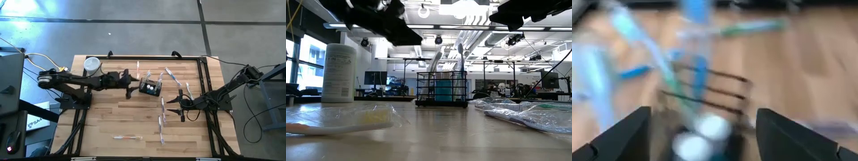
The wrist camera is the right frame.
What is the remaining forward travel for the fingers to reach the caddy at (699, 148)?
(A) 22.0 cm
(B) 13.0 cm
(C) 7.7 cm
(C)
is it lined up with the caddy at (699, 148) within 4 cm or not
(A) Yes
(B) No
(B)
